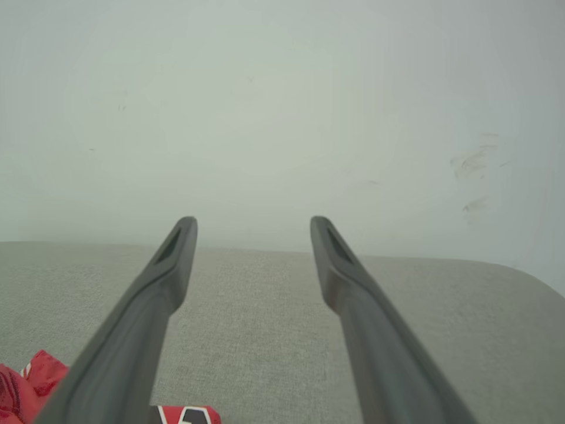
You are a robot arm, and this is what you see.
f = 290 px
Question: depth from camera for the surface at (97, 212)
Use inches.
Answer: 28.2 inches

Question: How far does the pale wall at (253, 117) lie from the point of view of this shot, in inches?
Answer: 23.6 inches

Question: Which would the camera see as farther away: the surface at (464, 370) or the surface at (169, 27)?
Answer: The surface at (169, 27)

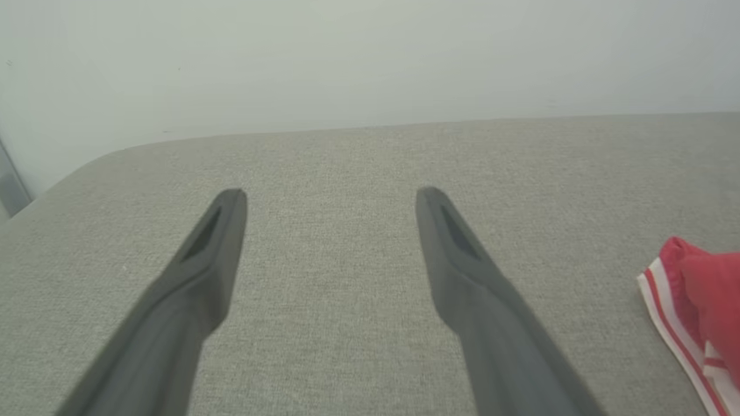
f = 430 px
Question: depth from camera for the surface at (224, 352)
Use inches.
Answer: 9.7 inches

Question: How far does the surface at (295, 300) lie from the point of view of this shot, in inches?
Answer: 10.7 inches

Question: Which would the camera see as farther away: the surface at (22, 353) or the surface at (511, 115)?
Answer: The surface at (511, 115)

